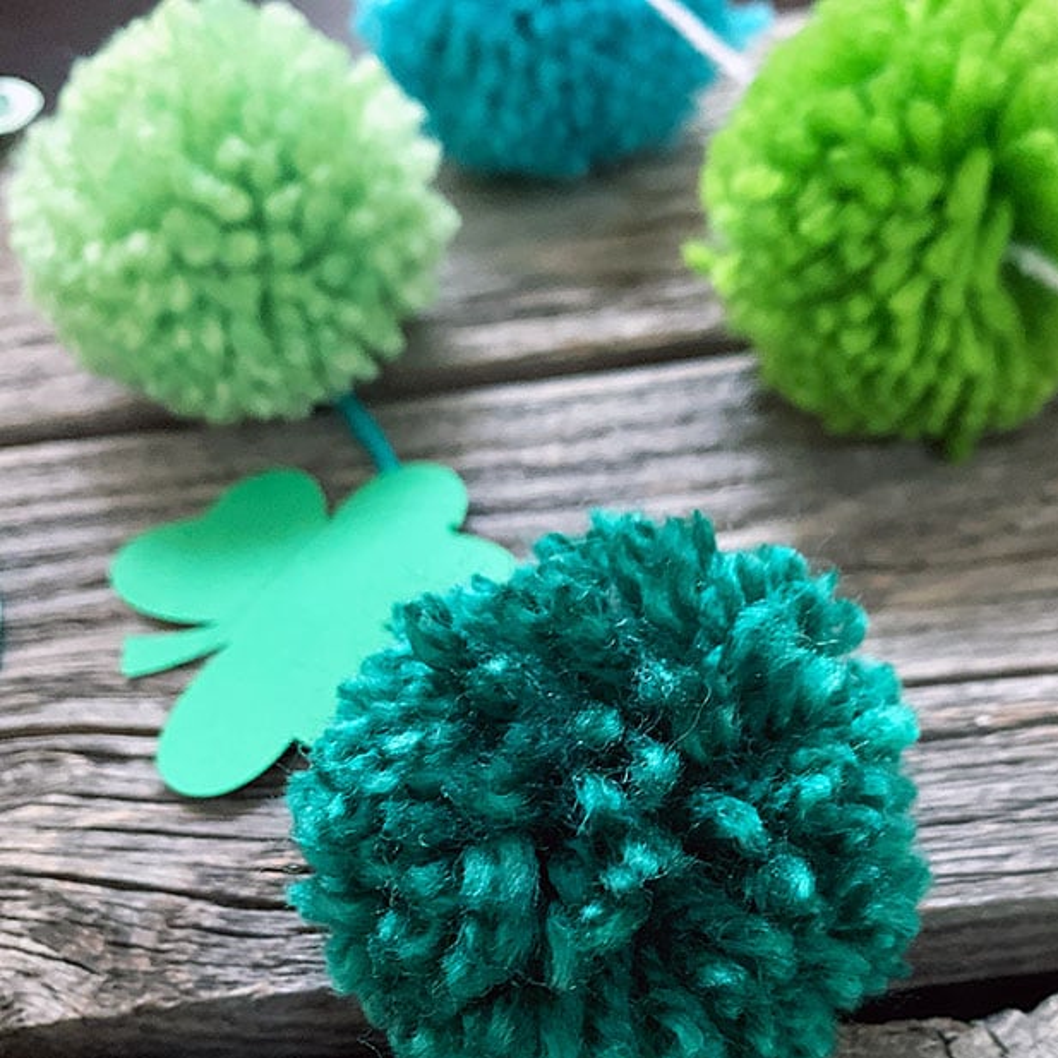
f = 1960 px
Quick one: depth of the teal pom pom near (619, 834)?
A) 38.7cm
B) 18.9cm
B
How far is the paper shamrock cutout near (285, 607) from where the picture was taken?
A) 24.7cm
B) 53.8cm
A
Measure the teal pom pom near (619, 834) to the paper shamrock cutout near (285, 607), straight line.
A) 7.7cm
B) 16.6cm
A
